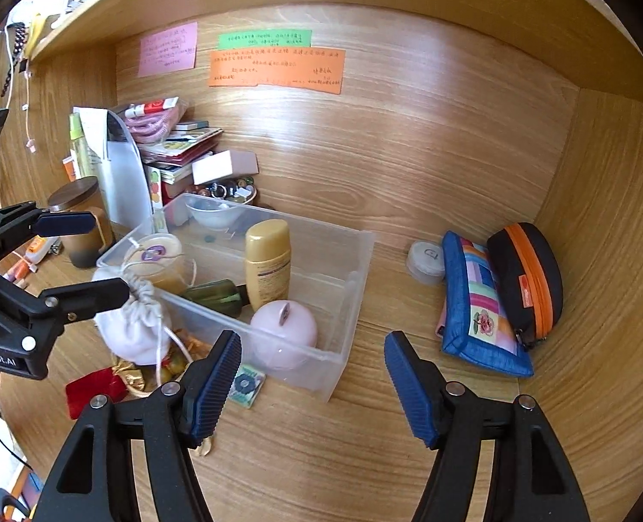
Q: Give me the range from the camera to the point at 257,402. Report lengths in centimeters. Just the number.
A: 20.0
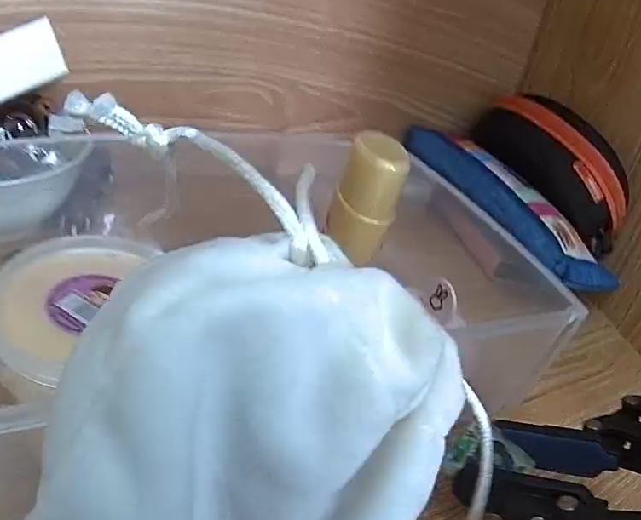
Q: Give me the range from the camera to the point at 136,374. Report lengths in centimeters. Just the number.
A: 6.5
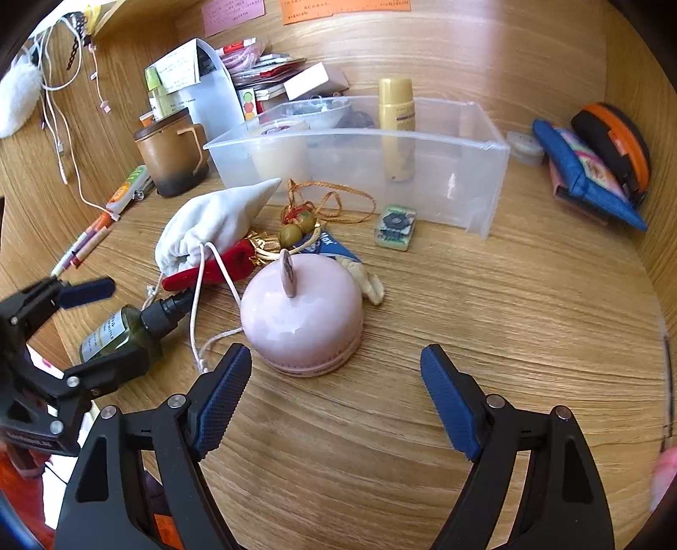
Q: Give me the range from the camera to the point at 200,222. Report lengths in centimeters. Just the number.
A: 15.1
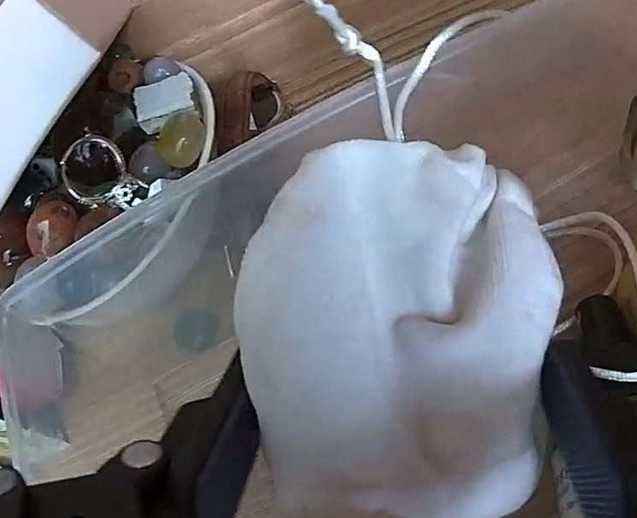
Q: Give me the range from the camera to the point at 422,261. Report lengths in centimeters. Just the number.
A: 10.2
